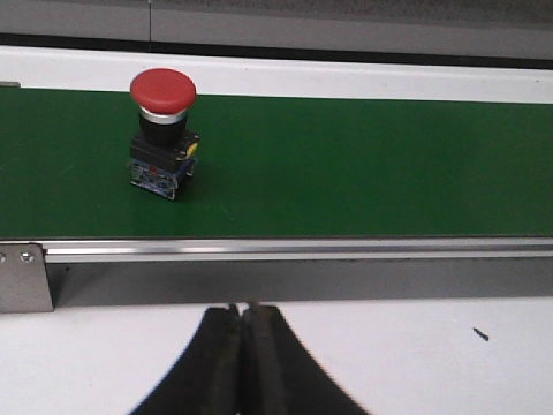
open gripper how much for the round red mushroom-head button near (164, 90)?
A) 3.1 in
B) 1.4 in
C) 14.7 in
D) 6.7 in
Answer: B
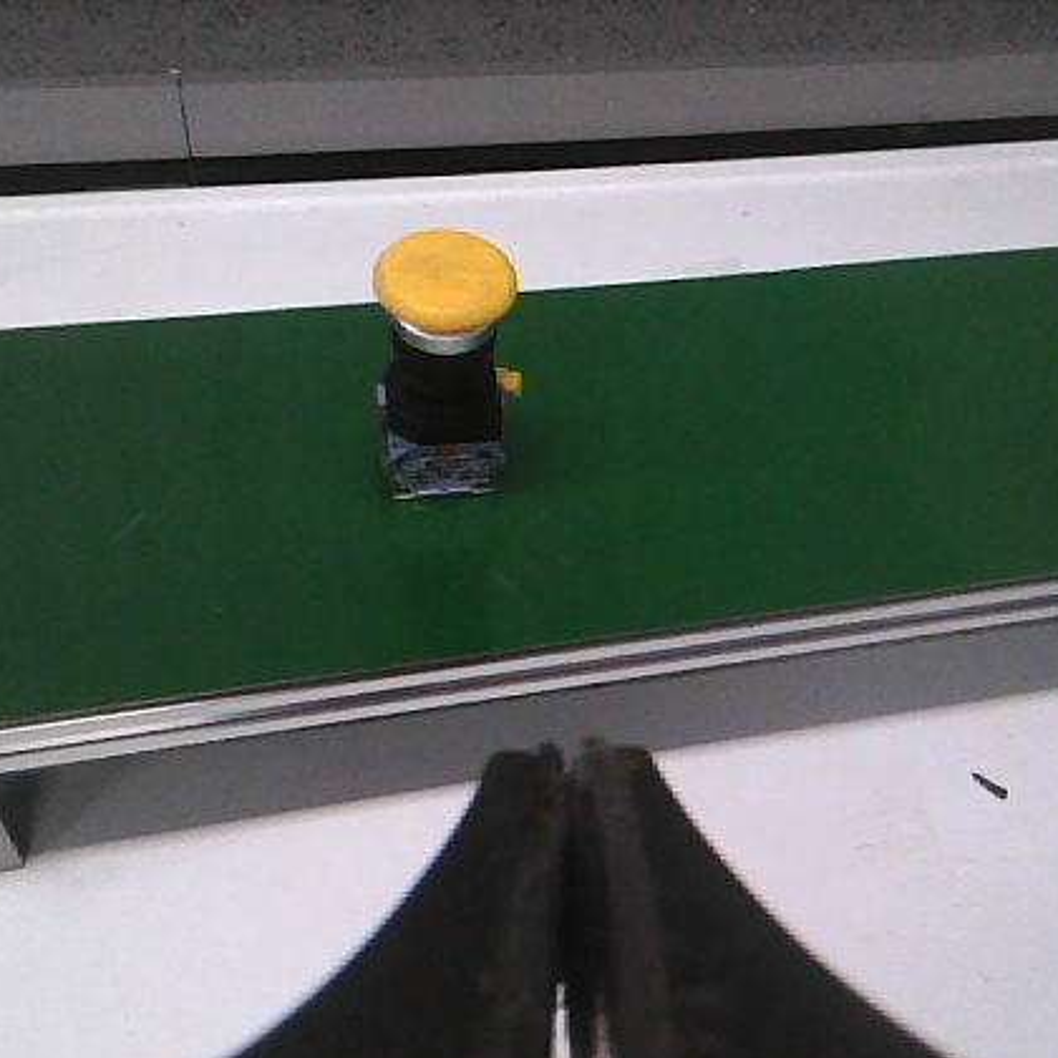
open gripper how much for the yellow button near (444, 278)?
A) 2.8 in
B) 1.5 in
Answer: B
